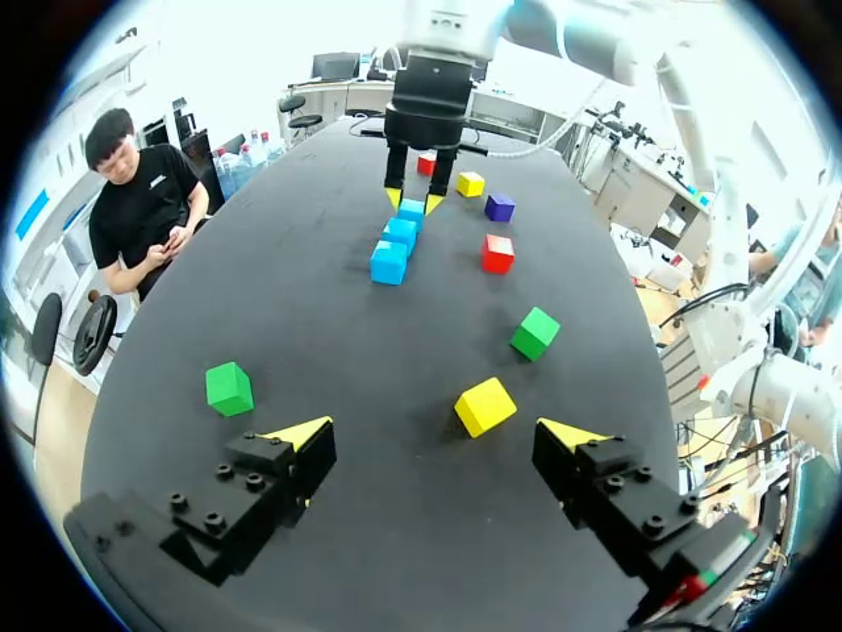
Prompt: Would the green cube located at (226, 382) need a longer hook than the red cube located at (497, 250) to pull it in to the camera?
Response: No.

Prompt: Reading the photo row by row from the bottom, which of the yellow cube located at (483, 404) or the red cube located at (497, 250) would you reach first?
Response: The yellow cube.

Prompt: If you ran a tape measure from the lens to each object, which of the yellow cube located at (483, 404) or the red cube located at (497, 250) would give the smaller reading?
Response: The yellow cube.

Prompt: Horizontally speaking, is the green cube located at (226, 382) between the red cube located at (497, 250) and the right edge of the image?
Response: No.

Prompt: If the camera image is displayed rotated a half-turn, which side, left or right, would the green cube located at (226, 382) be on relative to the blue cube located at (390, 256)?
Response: Right.

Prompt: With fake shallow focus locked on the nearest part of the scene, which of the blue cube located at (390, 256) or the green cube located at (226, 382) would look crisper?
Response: The green cube.

